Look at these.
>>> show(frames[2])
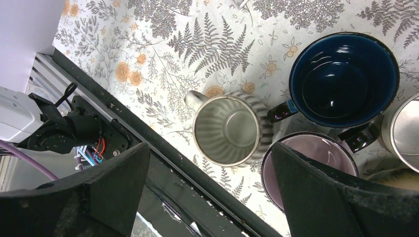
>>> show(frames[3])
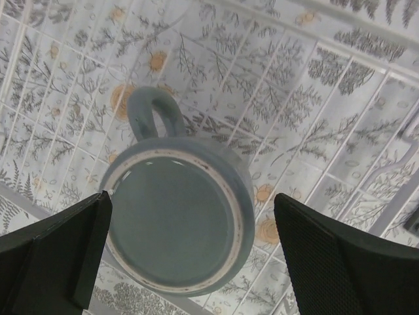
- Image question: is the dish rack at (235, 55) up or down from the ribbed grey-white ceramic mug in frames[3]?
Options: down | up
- up
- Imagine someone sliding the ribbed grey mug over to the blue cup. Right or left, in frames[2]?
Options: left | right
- right
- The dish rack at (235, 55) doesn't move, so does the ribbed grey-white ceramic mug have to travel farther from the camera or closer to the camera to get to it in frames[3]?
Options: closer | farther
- farther
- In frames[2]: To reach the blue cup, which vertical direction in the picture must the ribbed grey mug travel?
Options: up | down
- up
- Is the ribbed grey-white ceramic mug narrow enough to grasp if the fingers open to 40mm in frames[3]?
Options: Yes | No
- No
